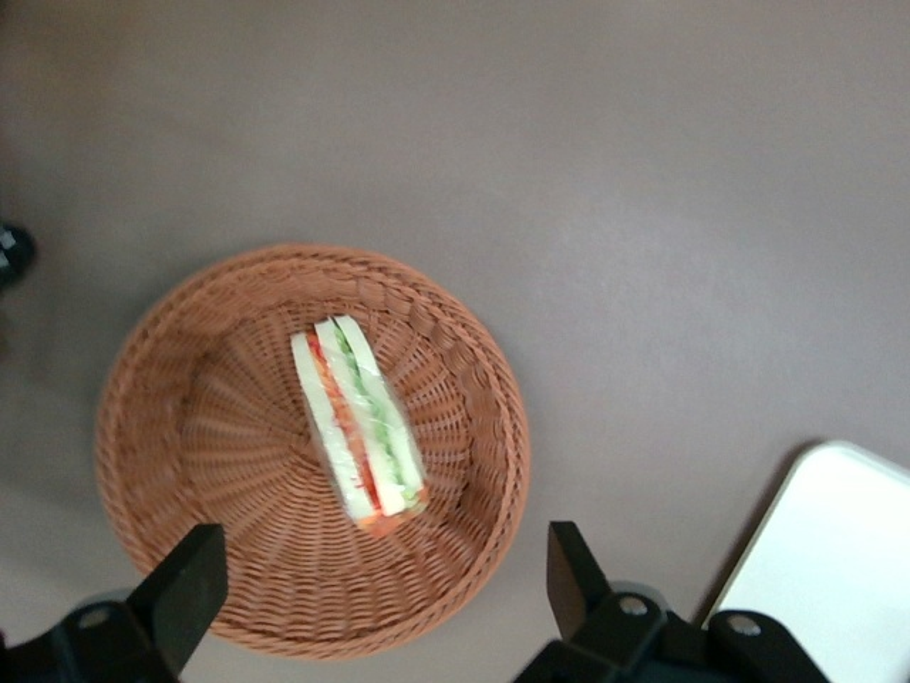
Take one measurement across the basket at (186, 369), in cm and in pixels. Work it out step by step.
Actual span ≈ 29.1 cm
Opposite edges: (149, 311), (480, 587)
Span in pixels = √((480 − 149)² + (587 − 311)²) = 431 px
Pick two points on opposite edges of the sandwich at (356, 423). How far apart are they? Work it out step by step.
Actual span ≈ 5.1 cm
Opposite edges: (319, 440), (398, 406)
Span in pixels = √((398 − 319)² + (440 − 406)²) = 86 px
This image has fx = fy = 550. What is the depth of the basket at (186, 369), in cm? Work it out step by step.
Distance from the camera = focal length × actual span ÷ span in pixels = 550 × 29.1 ÷ 431 = 37.1 cm
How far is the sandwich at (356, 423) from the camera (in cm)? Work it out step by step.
Distance from the camera = focal length × actual span ÷ span in pixels = 550 × 5.1 ÷ 86 = 32.6 cm
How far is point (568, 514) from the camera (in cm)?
44.4
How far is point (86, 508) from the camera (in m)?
0.43
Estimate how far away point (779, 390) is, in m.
0.44
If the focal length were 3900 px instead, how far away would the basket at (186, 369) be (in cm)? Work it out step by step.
Distance from the camera = focal length × actual span ÷ span in pixels = 3900 × 29.1 ÷ 431 = 263.3 cm
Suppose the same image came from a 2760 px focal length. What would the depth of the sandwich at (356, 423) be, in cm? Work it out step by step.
Distance from the camera = focal length × actual span ÷ span in pixels = 2760 × 5.1 ÷ 86 = 163.7 cm
